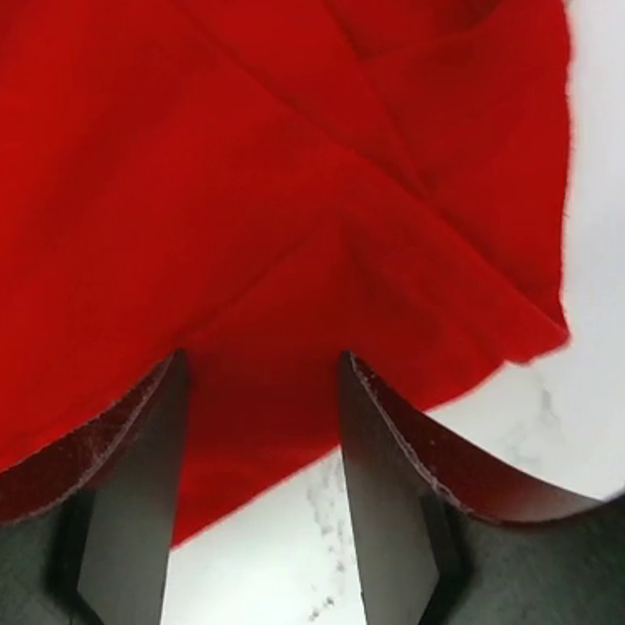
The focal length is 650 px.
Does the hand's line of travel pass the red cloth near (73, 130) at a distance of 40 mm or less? no
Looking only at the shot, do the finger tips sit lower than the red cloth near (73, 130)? yes
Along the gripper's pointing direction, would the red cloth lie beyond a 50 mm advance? no
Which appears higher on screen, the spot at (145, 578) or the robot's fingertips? the robot's fingertips
